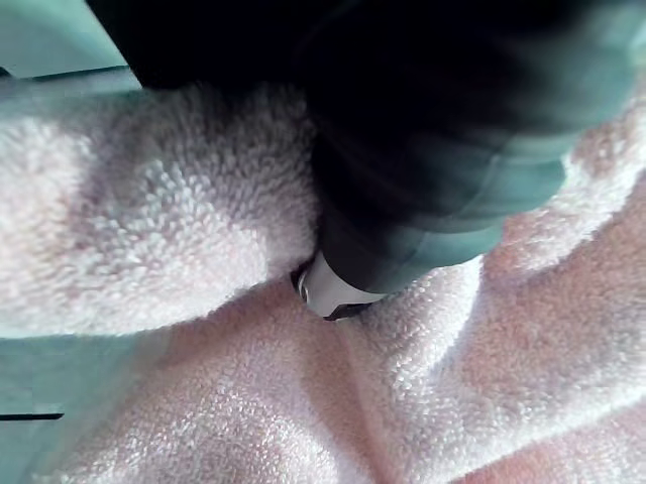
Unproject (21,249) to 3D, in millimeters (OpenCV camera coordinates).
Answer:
(-79, -1, 78)

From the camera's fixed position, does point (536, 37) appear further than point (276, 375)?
No

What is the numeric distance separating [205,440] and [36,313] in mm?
60

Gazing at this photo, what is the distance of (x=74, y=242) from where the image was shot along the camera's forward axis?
81mm

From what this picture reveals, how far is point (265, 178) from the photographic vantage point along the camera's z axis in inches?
3.11

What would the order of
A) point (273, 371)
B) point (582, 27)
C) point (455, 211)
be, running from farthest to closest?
point (273, 371), point (455, 211), point (582, 27)

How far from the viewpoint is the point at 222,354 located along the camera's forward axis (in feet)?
0.331

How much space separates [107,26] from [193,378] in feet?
0.320

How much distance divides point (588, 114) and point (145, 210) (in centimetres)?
9.4

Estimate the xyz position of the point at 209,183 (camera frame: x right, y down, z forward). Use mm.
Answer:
(-31, -18, 80)

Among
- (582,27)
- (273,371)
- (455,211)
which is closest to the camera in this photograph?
(582,27)

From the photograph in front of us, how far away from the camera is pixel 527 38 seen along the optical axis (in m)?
0.040

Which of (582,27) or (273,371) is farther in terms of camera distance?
(273,371)

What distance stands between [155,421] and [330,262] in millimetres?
80

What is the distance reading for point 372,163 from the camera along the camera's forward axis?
0.062m

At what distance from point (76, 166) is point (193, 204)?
0.096ft

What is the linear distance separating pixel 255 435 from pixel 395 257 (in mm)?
74

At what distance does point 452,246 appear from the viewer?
0.070m

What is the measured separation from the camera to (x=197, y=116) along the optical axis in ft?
0.253

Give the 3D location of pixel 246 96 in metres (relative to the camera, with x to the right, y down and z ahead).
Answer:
(-0.020, -0.038, 0.075)

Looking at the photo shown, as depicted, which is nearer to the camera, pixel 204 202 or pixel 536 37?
pixel 536 37

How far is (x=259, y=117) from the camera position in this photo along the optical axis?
0.250ft

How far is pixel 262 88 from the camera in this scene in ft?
0.243
